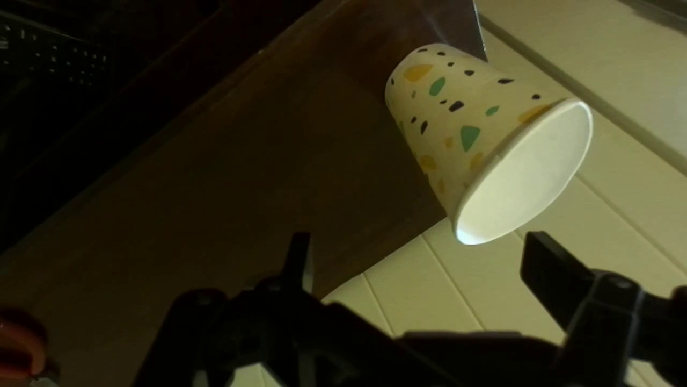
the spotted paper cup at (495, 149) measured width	3.2 inches
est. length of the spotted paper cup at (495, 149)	4.5 inches
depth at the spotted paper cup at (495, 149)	7.8 inches
